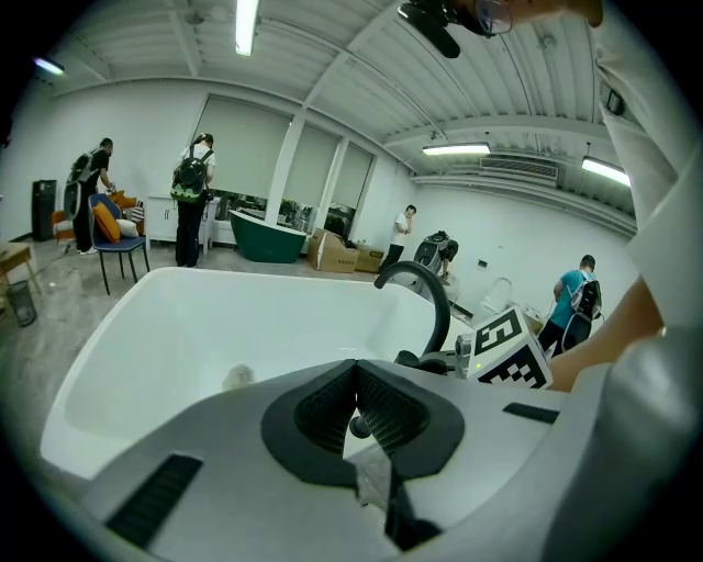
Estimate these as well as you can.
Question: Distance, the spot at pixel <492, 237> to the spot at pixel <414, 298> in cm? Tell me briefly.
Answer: Close to 268 cm.

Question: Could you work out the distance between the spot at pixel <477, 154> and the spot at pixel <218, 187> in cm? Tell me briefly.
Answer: About 438 cm apart.

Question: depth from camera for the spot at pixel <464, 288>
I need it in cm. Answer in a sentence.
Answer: I'd estimate 290 cm.

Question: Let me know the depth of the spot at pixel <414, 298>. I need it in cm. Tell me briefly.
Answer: Close to 113 cm.

